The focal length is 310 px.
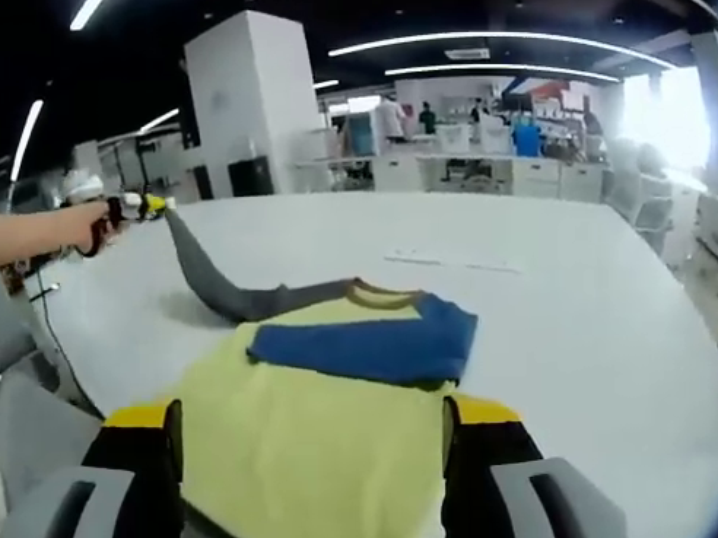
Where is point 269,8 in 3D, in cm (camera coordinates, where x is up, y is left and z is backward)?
(305.6, 88.6, -252.6)

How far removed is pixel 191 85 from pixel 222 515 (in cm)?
399.1

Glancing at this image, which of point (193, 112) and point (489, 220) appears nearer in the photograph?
point (489, 220)

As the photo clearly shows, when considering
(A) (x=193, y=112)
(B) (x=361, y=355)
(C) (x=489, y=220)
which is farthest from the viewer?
(A) (x=193, y=112)

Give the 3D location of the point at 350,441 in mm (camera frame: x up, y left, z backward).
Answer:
(-175, 3, -282)

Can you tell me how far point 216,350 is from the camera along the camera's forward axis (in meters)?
0.422

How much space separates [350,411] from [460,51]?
6.947 metres

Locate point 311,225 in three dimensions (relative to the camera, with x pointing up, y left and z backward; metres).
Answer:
(0.135, 0.145, -0.939)

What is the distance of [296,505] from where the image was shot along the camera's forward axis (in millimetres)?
215

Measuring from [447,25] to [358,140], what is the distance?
3.351 m

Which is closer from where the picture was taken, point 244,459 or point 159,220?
point 244,459

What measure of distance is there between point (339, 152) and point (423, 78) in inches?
233.91

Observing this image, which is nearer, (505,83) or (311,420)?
(311,420)

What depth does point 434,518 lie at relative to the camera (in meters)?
0.194

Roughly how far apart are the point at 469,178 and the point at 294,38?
3.369 metres

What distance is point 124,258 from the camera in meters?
0.902

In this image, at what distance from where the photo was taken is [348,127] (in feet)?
8.384

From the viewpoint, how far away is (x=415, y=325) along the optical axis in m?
0.442

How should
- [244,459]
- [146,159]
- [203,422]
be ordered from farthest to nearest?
[146,159], [203,422], [244,459]

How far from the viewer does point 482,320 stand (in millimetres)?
444

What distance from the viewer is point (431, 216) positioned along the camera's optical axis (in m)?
0.899

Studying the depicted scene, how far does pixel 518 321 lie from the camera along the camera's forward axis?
42.5 cm

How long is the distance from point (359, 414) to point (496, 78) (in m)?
9.143
